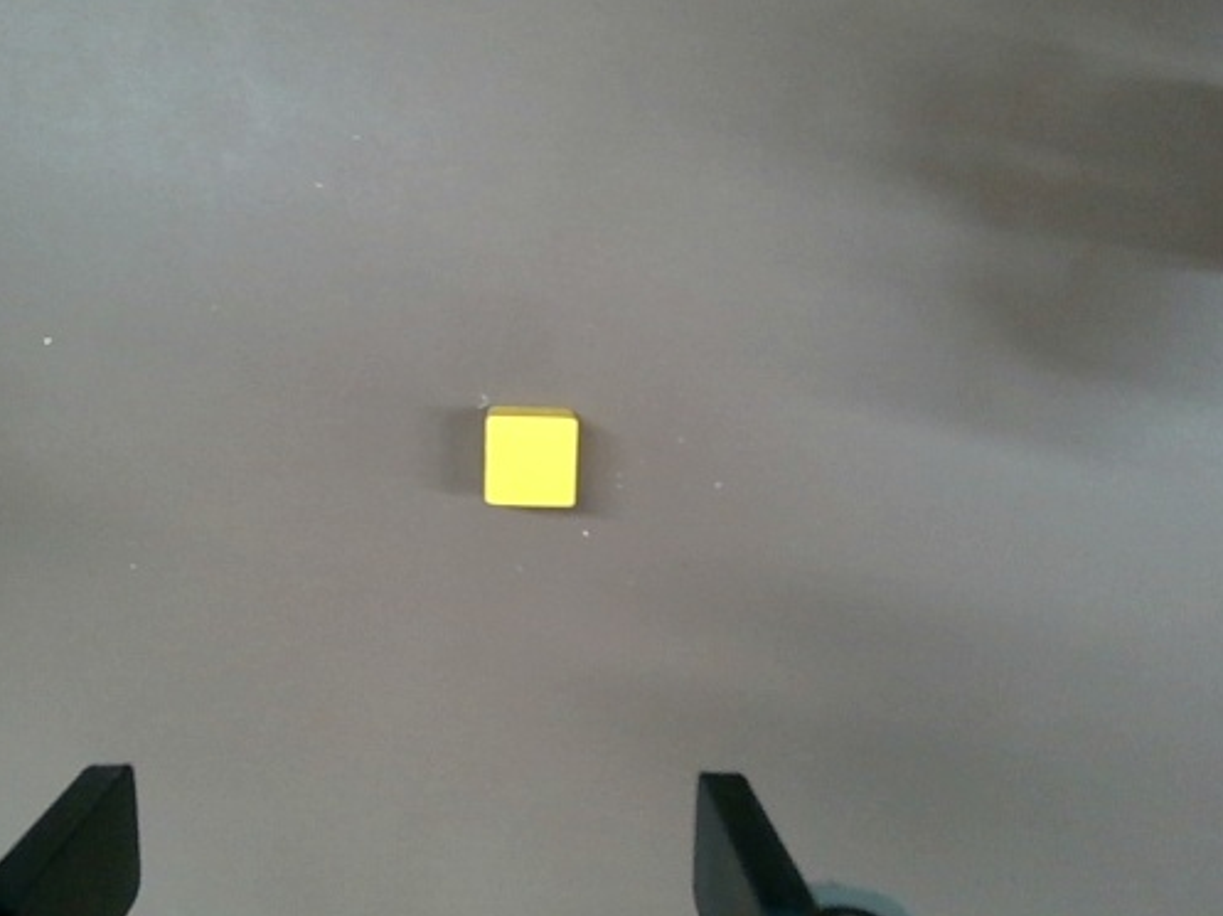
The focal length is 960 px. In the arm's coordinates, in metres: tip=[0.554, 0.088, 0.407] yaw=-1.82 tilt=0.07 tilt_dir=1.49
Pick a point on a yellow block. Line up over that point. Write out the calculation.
Yellow block: pixel (527, 444)
Where the gripper would land: (505, 474)
Offset right in the picture ≈ 0.012 m
Offset up in the picture ≈ 0.017 m
Picture right, in the arm's axes = (cos(yaw), sin(yaw)) = (cos(-1.82), sin(-1.82)) = (-0.247, -0.969)
Picture up, in the arm's axes = (-sin(yaw), cos(yaw)) = (0.969, -0.247)
Move = offset right × picture right + offset up × picture up = 0.012 × (-0.247, -0.969) + 0.017 × (0.969, -0.247) = (0.014, -0.016) m
Goal = tip + move = (0.554, 0.088) + (0.014, -0.016) = (0.568, 0.072) m
Distance to move = √(0.014² + (-0.016)²) = 0.021 m
Already lined up (within 0.02 m)? 0.021 ≥ 0.02, so no
